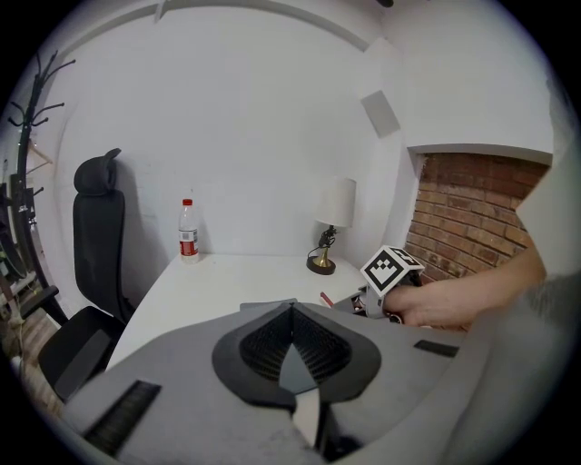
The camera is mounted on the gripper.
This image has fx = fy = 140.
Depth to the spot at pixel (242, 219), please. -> It's roughly 548 mm from the lens.
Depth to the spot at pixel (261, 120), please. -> It's roughly 453 mm from the lens.
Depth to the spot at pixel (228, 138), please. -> It's roughly 440 mm from the lens.
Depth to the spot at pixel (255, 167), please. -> It's roughly 505 mm from the lens.
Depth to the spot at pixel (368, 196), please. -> It's roughly 700 mm from the lens.
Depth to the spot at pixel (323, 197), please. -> It's roughly 501 mm from the lens.
